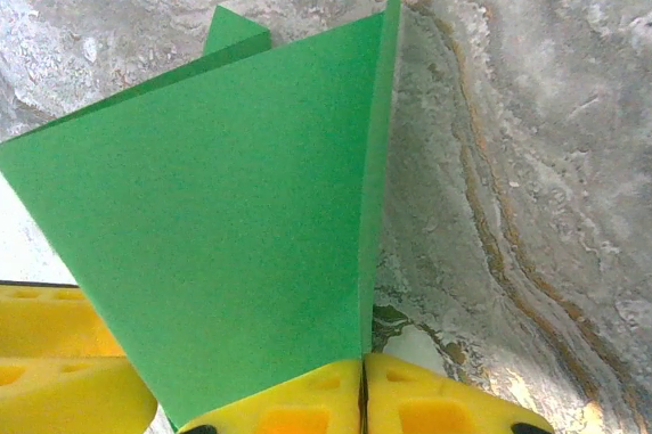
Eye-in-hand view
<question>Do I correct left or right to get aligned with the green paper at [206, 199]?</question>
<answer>Left.</answer>
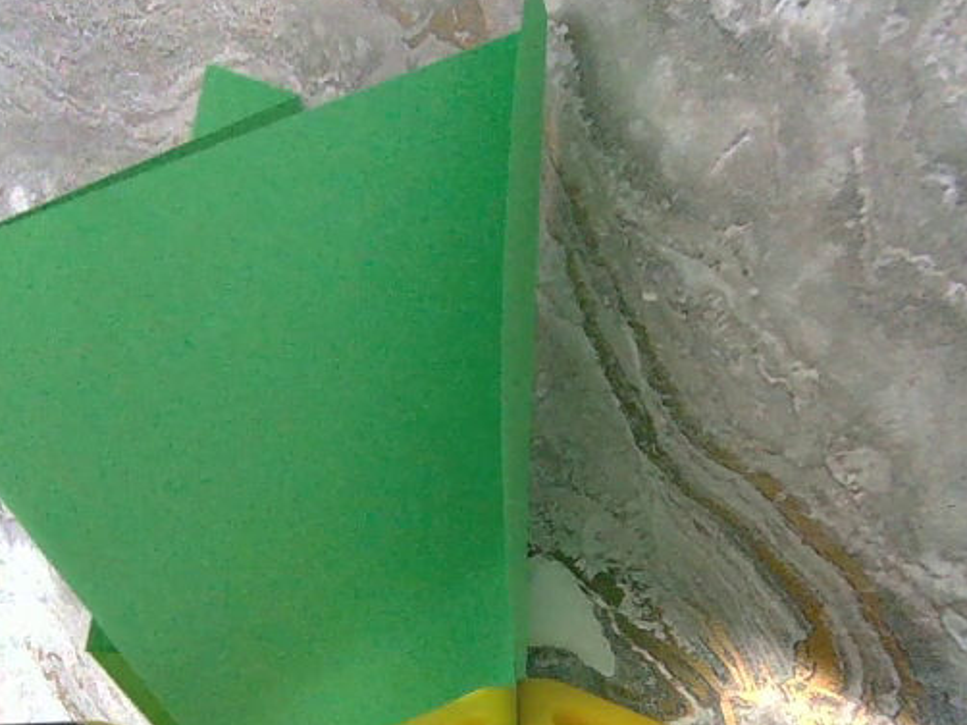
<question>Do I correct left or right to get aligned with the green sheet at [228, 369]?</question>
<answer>Left.</answer>
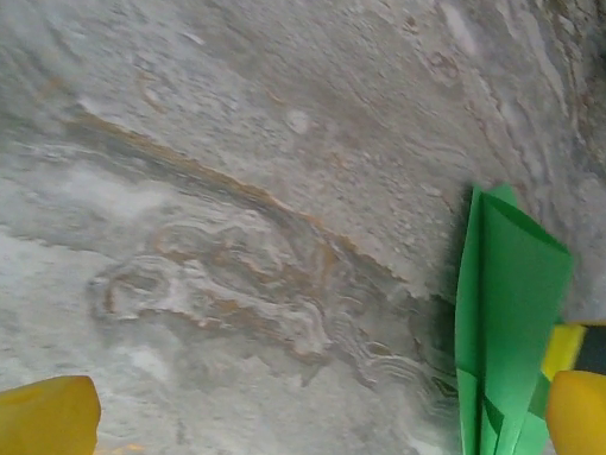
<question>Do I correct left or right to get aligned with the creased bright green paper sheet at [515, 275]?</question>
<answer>Right.</answer>
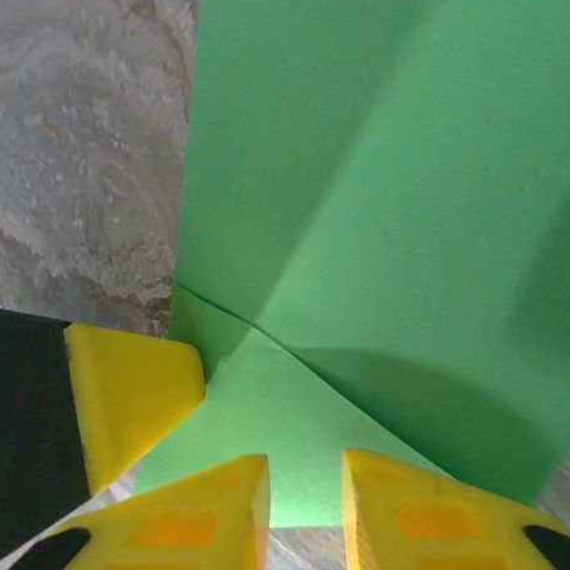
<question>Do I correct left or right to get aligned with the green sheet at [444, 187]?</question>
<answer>Right.</answer>
